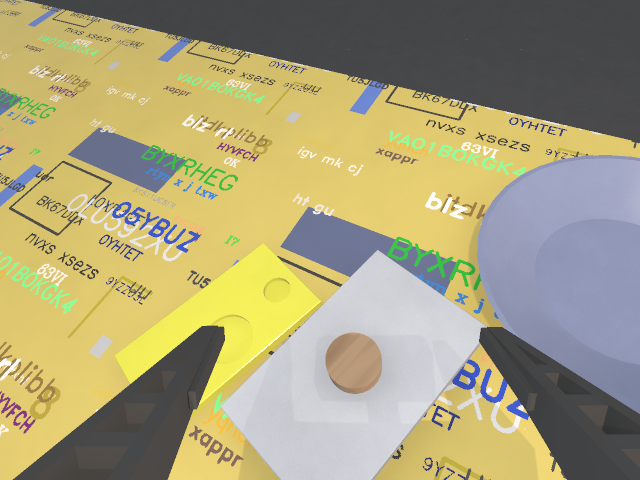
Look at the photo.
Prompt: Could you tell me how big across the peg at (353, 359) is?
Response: 0.030 m

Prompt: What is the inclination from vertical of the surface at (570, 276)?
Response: 90°

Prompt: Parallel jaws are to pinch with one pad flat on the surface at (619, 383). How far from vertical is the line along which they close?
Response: 34°

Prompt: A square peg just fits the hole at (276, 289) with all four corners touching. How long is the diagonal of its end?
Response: 0.018 m

